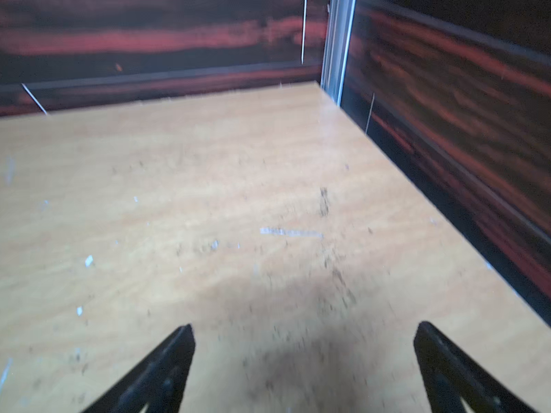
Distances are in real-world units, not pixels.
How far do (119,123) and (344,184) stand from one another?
367 mm

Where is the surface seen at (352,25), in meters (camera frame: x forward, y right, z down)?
(0.386, 0.135, -0.290)

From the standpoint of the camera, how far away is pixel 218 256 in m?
0.226

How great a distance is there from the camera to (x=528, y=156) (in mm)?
191

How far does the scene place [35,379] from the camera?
171mm

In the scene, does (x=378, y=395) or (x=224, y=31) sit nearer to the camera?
(x=378, y=395)

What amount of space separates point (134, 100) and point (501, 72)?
526 mm

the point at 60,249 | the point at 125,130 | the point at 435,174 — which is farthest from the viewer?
the point at 125,130

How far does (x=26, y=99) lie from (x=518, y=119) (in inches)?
25.89

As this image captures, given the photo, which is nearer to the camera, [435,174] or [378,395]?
[378,395]

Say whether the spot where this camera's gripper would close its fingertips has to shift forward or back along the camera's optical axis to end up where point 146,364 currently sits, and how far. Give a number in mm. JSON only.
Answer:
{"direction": "back", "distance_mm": 18}

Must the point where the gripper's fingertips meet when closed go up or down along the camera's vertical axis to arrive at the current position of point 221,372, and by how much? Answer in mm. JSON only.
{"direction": "down", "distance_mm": 57}

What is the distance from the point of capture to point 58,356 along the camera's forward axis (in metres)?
0.179

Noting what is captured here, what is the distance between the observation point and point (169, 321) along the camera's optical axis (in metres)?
0.189

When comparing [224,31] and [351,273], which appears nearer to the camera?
[351,273]

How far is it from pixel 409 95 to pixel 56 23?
50.2 centimetres

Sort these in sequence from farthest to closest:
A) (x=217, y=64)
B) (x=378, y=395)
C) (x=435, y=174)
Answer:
(x=217, y=64) → (x=435, y=174) → (x=378, y=395)

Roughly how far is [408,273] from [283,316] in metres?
0.121

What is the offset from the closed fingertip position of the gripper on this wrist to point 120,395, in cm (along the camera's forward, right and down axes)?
(-2.8, -5.2, -0.2)

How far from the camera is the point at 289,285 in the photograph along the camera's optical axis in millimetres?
203

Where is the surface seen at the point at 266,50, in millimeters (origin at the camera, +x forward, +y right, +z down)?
(427, -14, -268)

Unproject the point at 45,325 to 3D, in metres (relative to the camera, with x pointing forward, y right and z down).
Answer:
(0.194, -0.172, 0.084)

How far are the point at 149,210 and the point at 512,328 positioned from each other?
0.355 meters

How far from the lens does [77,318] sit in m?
0.196

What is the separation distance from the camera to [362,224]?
9.64 inches

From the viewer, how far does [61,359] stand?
17.8cm

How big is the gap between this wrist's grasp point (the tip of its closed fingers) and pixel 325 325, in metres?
0.098
